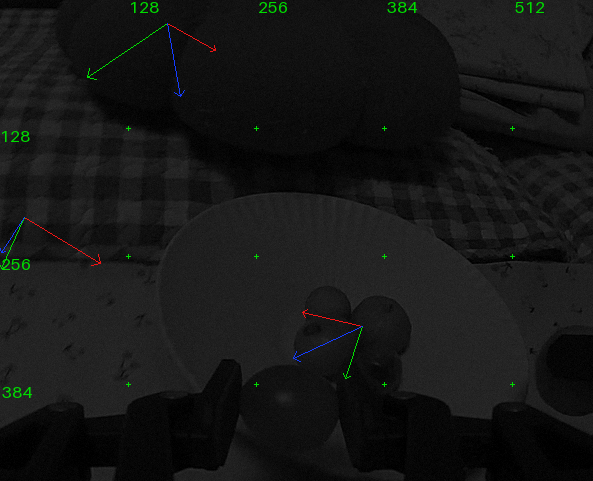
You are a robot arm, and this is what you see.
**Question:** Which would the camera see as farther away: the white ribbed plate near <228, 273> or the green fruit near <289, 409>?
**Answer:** The white ribbed plate.

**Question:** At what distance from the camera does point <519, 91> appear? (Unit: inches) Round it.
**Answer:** About 21 inches.

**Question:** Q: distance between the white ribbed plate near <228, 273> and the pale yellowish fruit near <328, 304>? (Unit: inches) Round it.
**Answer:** About 2 inches.

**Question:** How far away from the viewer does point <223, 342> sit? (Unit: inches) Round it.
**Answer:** About 10 inches.

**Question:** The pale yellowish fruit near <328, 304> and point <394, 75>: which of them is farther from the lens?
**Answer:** Point <394, 75>.

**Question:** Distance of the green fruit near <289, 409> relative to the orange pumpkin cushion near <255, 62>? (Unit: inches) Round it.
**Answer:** About 9 inches.

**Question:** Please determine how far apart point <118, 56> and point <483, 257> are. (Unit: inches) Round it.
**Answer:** About 12 inches.

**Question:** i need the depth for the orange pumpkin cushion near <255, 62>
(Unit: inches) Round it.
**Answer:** About 12 inches.

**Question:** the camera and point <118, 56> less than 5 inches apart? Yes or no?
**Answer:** No.

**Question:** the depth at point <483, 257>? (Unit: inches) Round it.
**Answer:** About 15 inches.

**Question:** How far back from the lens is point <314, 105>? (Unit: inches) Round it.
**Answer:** About 12 inches.

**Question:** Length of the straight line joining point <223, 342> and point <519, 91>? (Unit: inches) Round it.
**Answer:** About 18 inches.

